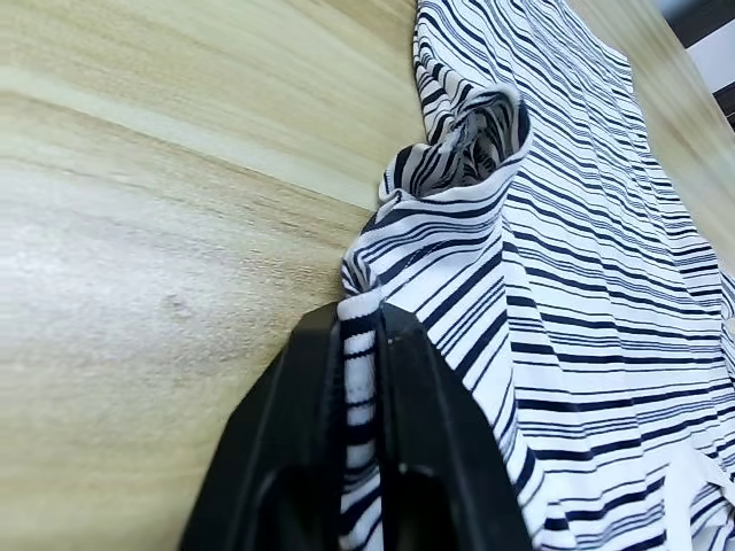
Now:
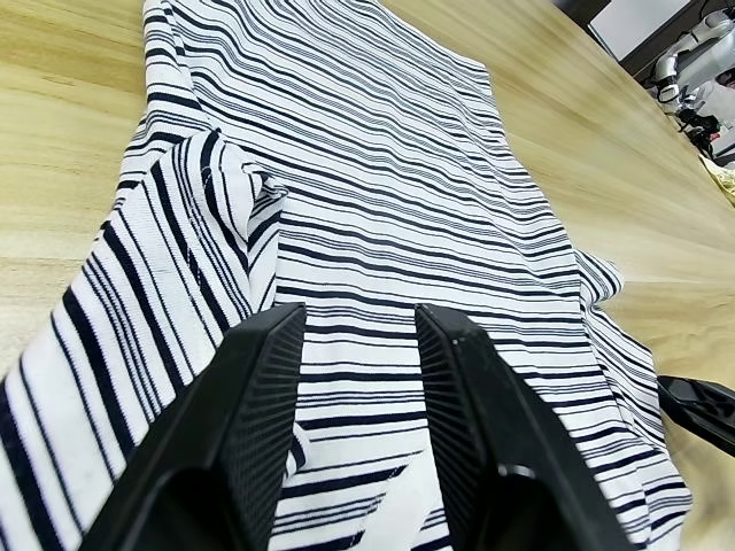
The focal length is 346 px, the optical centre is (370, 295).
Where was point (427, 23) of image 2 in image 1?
[583, 10]
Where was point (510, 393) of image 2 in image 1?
on the gripper
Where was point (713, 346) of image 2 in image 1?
out of view
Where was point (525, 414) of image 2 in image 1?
on the gripper
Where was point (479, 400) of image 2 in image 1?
on the gripper
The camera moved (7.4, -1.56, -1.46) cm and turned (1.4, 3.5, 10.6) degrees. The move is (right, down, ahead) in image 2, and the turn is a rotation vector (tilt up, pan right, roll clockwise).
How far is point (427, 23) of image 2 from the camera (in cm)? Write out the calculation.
Same point in image 1: (583, 10)
Lens distortion: small
Without the rotation = (583, 10) rotated by (-1.4, -3.5, -10.6) degrees = (499, 2)
Shift in x = 499 - 427 = 72 px
Pixels from centre = 499 - 370 = 129 px
Depth = (focal length * move right - pixels from centre * move ahead) / shift = (346 * 7.4 - 129 * (-1.46)) / 72 = (2560.4 - (-188.34)) / 72 = 2748.74 / 72 = 38.2 cm
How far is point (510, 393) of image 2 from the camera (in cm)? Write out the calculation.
Same point in image 1: it moves with the camera, so can't triangulate
Depth: about 6.2 cm
